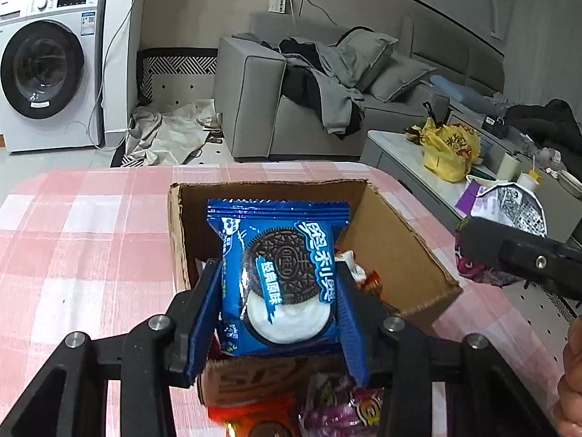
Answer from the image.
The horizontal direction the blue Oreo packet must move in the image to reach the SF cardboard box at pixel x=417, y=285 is right.
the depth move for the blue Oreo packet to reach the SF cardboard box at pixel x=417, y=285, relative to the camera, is farther
